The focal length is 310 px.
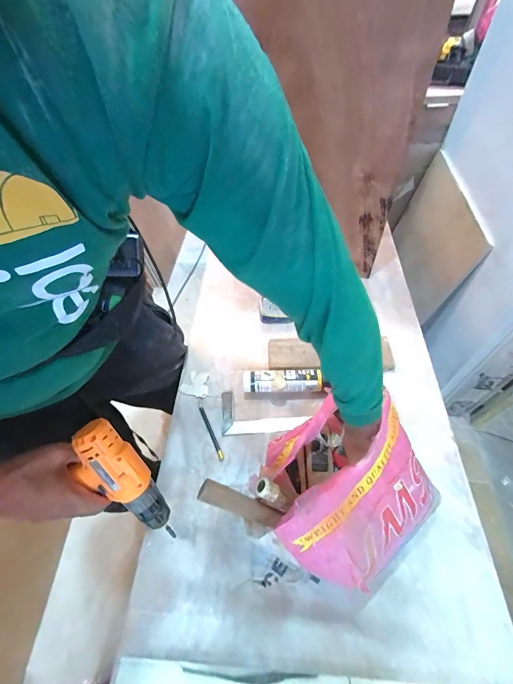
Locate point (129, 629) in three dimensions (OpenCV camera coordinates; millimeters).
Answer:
(-201, 456, 498)

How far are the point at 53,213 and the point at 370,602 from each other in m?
0.644

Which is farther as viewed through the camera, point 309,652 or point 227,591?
point 227,591

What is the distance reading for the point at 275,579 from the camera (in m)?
0.515

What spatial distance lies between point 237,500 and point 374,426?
0.768 feet

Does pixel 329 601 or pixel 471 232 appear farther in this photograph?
pixel 471 232

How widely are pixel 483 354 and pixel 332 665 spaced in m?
0.874

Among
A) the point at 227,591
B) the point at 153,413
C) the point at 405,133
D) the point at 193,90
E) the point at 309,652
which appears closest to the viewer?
the point at 193,90

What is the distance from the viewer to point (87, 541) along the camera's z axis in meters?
1.060

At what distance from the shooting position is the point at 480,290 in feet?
3.118

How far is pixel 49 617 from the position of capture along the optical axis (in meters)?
0.921

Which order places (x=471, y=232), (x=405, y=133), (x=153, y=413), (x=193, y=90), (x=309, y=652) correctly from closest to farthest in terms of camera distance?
(x=193, y=90) → (x=309, y=652) → (x=405, y=133) → (x=471, y=232) → (x=153, y=413)

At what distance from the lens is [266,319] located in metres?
0.844

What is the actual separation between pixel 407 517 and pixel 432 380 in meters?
0.357

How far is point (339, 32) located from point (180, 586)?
97.8 cm

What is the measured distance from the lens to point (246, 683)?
1.448ft

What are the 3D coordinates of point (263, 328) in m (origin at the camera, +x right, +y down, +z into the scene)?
(0.018, -0.036, 0.852)

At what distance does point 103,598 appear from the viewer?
3.147 ft

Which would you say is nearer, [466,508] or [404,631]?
[404,631]

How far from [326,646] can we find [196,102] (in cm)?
66.8

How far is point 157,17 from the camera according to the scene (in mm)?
141

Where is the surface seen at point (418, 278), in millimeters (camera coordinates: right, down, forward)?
(637, -248, 1233)

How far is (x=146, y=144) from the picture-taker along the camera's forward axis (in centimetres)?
17.0
